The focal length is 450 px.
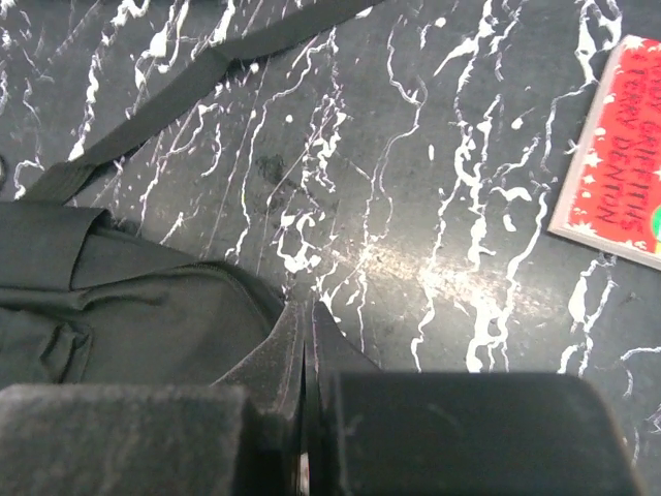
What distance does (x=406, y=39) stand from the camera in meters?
0.320

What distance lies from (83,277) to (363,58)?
0.801ft

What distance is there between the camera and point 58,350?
11.31 inches

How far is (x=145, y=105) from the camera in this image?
0.333 m

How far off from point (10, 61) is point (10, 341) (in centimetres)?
22.7

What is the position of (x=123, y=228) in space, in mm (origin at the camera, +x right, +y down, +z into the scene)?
(-153, -14, 323)

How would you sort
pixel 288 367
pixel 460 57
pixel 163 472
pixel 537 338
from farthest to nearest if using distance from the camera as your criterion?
pixel 460 57 > pixel 537 338 > pixel 288 367 > pixel 163 472

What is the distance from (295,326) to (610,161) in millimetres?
248

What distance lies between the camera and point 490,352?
0.942ft

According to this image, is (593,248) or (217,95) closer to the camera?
(593,248)

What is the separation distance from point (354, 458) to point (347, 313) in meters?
0.269

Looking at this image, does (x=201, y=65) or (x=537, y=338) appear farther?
(x=201, y=65)

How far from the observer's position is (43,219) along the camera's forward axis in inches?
11.59

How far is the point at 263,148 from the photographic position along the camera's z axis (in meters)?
0.320

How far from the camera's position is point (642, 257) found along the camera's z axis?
27.3 cm

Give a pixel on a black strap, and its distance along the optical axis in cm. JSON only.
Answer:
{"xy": [183, 88], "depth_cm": 33.2}

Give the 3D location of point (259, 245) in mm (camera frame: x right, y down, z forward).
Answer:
(-50, -2, 311)

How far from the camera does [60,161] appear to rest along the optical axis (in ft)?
1.092
